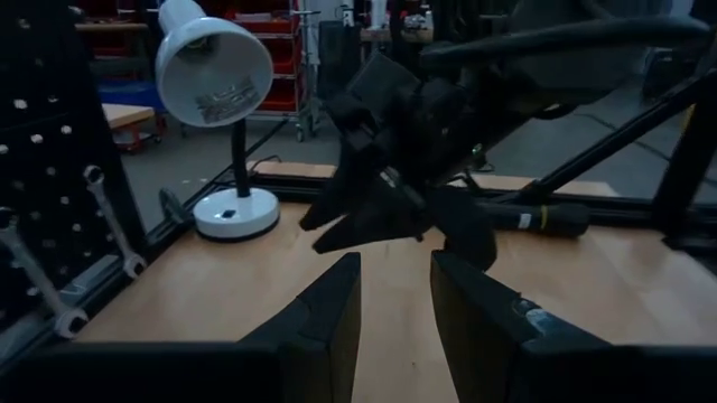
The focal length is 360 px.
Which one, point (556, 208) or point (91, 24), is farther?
point (91, 24)

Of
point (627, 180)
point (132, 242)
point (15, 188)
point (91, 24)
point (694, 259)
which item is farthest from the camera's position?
point (91, 24)

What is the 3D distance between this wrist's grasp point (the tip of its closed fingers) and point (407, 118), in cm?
12.8

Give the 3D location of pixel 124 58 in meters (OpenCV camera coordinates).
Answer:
(-2.143, -1.328, 3.254)

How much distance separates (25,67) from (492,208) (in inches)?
22.28

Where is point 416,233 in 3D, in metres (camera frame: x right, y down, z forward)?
(0.038, 0.020, 0.252)

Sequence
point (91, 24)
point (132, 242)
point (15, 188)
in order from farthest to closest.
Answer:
1. point (91, 24)
2. point (132, 242)
3. point (15, 188)

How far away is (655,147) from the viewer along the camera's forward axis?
330.9 cm

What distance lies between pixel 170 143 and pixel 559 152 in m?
3.471

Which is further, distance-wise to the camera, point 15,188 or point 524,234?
point 524,234

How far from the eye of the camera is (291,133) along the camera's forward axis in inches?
141.64

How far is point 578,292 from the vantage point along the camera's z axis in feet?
1.416

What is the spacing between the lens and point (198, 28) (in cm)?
36.5

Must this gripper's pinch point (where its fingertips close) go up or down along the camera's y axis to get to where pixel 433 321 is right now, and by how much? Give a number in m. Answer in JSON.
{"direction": "down", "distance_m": 0.107}

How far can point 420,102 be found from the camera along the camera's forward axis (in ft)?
0.687

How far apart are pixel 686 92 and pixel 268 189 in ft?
2.060

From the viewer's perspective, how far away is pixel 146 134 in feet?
10.460

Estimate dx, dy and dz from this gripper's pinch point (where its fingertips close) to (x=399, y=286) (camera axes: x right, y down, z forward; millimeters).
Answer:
(37, 80, 331)

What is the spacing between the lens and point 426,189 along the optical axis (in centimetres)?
24.2

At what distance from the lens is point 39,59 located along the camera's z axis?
0.335 m

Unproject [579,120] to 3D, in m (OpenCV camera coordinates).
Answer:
(2.527, -0.977, 4.149)

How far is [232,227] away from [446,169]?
360mm

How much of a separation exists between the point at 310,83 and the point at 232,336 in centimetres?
340.9

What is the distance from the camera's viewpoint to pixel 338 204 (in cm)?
27.5

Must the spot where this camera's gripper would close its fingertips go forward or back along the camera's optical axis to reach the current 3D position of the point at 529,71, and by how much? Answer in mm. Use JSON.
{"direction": "forward", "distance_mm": 75}

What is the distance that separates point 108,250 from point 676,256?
740mm

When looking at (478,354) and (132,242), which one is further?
(132,242)
